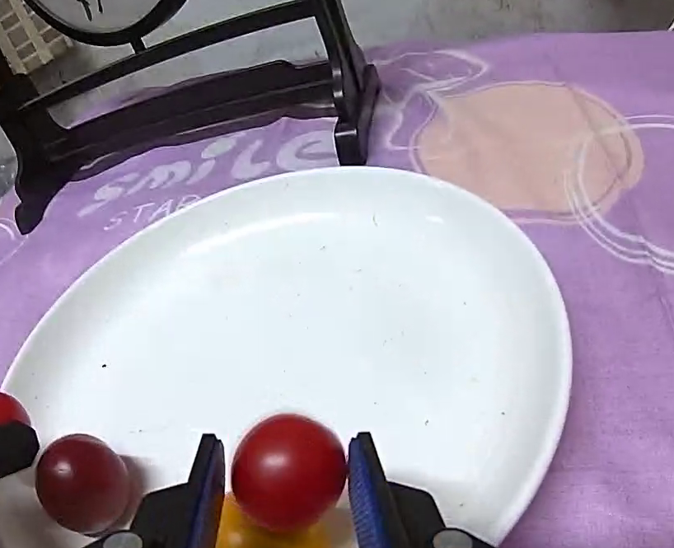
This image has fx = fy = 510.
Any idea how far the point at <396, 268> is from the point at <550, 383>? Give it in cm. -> It's about 10.9 centimetres.
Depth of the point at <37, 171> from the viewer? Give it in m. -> It's roughly 0.458 metres from the lens.
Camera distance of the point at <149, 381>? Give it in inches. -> The camera is 9.0 inches from the point at <149, 381>.
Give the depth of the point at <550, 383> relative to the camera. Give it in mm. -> It's 147 millimetres away.
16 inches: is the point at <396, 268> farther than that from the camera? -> No.
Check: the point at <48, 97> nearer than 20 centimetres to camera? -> No.
